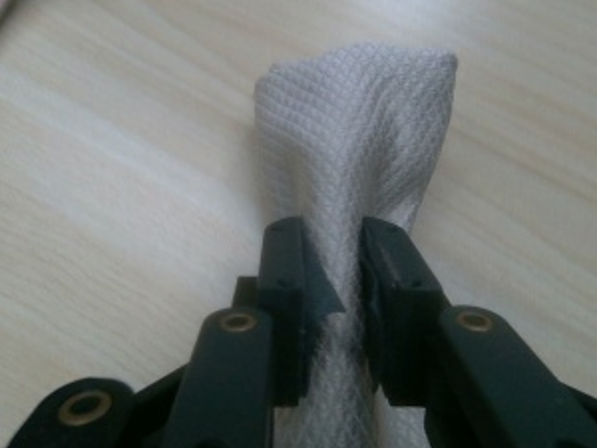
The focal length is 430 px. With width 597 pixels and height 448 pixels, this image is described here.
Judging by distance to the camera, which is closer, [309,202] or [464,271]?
[309,202]

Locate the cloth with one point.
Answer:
[357,134]

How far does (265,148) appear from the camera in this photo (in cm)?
10.5

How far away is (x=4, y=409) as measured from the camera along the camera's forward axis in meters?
0.105

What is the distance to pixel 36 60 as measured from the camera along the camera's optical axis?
0.140m

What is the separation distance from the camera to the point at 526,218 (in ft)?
0.479

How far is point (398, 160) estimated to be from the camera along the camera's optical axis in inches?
4.06

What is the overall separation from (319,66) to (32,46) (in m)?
0.106

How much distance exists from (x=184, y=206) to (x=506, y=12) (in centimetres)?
15.3

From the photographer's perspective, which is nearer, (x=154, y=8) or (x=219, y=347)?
(x=219, y=347)

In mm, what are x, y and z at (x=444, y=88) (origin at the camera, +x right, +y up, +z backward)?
(36, 33, -106)

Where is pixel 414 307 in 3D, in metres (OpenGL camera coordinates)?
(0.020, -0.014, -0.073)

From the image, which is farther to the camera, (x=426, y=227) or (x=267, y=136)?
(x=426, y=227)

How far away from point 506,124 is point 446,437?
4.99 inches

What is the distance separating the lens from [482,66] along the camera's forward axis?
0.166m

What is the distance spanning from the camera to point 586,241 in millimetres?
146

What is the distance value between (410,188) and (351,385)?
52 millimetres

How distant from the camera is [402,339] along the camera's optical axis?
74 millimetres
